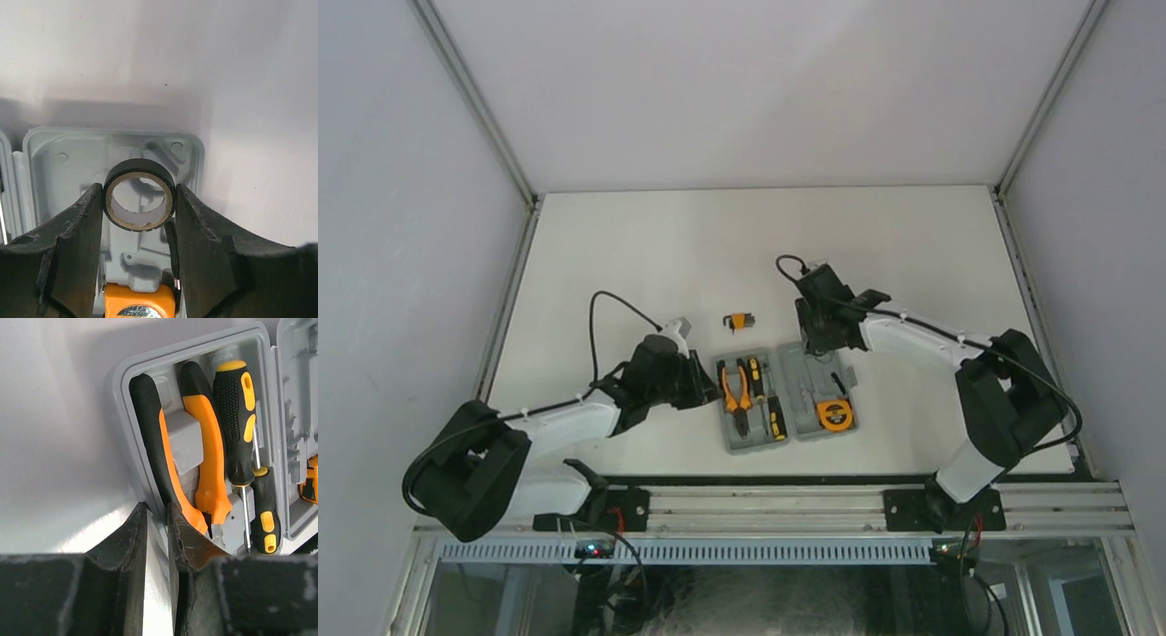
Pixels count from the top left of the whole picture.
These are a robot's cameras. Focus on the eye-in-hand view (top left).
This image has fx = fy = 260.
### depth check: point (68, 295) vs point (287, 211), which is farther
Answer in a sentence.
That would be point (287, 211).

### I need the depth offset of point (162, 282) relative to point (87, 256), please. (Unit: cm) Answer in a sentence.
It's 12.5 cm deeper.

### I want to know how far point (93, 106) is from the camera. (Unit: cm) Tell me briefly.
18.4 cm or so.

